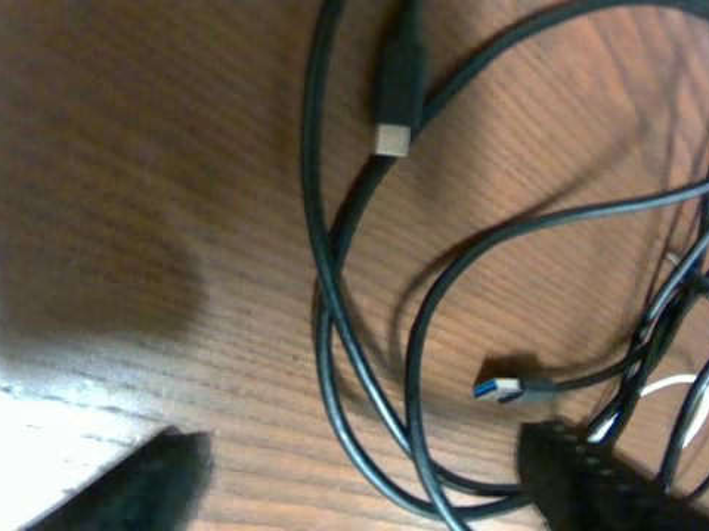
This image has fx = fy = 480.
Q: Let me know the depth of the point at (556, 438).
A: 8.0cm
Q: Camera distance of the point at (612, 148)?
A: 17.4cm
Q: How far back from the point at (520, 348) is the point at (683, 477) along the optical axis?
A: 13.3cm
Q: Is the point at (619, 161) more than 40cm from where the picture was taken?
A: no
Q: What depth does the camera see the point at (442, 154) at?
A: 13.7cm
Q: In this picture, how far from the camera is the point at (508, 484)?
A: 19.9cm
